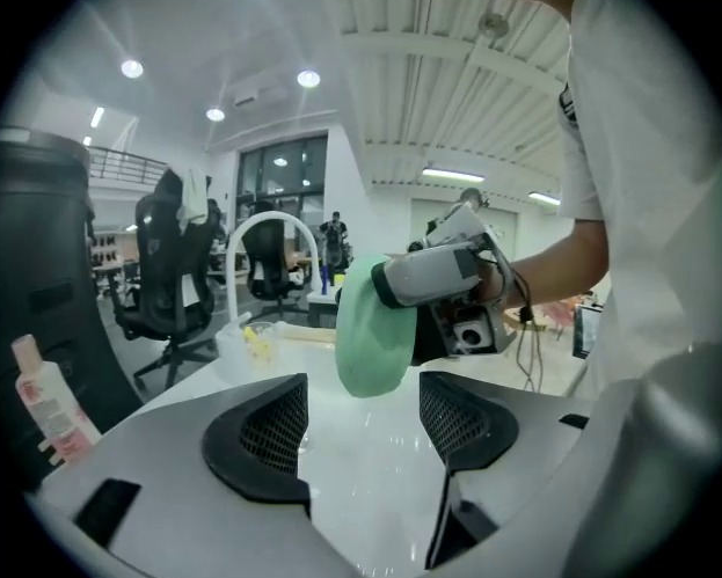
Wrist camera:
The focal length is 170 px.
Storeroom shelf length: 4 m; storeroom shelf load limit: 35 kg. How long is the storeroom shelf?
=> The storeroom shelf is 4 m long.
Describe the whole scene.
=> A fisheye view looks past two gripper jaws with black mesh-like pads toward a white surface in a large, bright indoor space. A person in a white top holds a device that is gripping a soft-looking pale green object. Behind them are black office chairs, a dark window and a high ceiling with lights, and a pink and white bottle is on the left.
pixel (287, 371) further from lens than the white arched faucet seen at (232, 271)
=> Yep.
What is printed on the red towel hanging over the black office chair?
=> The towel hanging over the black office chair is pale or white, not red.
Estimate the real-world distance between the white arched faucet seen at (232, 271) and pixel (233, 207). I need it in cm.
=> The direct distance between the white arched faucet seen at (232, 271) and pixel (233, 207) works out to 641 centimeters.
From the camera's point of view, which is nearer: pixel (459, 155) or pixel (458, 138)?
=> When pixel (459, 155) and pixel (458, 138) are compared by distance to the camera, the closer is pixel (458, 138).
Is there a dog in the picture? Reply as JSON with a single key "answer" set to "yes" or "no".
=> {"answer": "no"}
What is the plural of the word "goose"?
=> The plural of "goose" is "geese".
